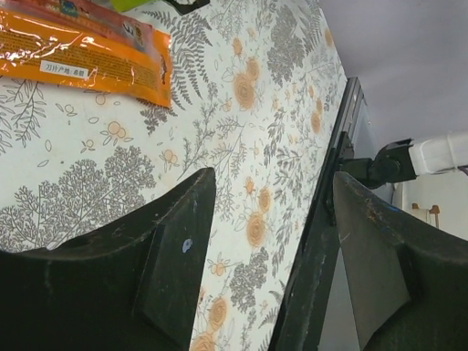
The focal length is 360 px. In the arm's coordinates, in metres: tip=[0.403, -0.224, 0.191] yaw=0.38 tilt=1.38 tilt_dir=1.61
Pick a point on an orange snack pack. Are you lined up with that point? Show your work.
Orange snack pack: pixel (53, 36)
Going straight down, the gripper lands at: (47, 202)
Gap right in the image ≈ -0.030 m
Gap up in the image ≈ 0.099 m
Image right, in the arm's axes = (cos(yaw), sin(yaw)) = (cos(0.38), sin(0.38)) = (0.929, 0.371)
Image up, in the arm's axes = (-sin(yaw), cos(yaw)) = (-0.371, 0.929)
Move = gap right · image right + gap up · image up = -0.030 · (0.929, 0.371) + 0.099 · (-0.371, 0.929) = (-0.065, 0.081) m
Target = tip + move = (0.403, -0.224) + (-0.065, 0.081) = (0.338, -0.143) m
Distance to move = √((-0.065)² + 0.081²) = 0.104 m
Lined up (within 0.02 m)? 0.104 ≥ 0.02, so no
